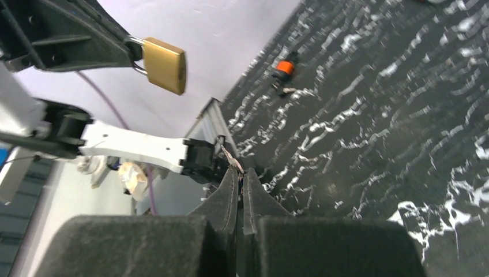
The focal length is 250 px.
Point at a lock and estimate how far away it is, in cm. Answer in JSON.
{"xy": [164, 64], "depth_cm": 18.2}
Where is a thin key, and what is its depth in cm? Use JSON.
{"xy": [230, 157], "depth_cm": 62.5}
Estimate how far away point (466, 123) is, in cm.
31.9
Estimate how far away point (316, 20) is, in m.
0.611
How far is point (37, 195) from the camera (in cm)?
218.1
